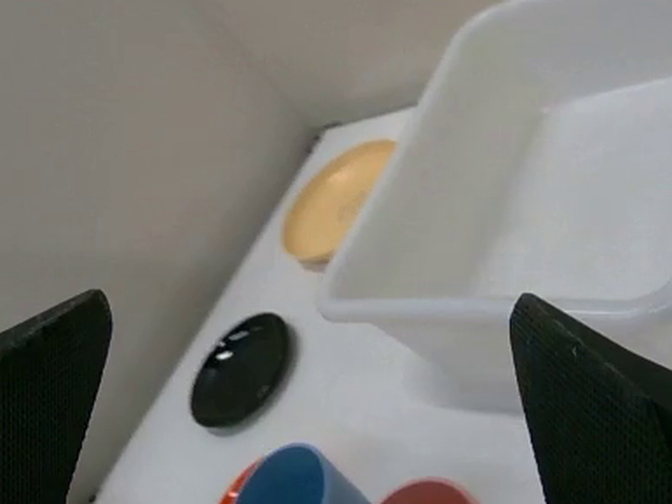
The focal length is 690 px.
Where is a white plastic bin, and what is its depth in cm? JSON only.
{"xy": [561, 171], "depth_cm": 66.7}
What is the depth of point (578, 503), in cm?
10.7
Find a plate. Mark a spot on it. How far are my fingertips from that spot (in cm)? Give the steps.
Where the fingertips would meet: at (307, 307), depth ≈ 14.9 cm
Plate: at (325, 208), depth ≈ 93.0 cm
Forward = object depth − fingertip depth = 93.0 − 14.9 = 78.1 cm
Right of the fingertips ≈ -0.7 cm
Down from the fingertips ≈ -3.5 cm
Total distance = √(forward² + right² + down²) = √(78.1² + (-0.7)² + (-3.5)²) = 78.2 cm
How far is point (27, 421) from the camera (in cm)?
10.9
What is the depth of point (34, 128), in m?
0.879
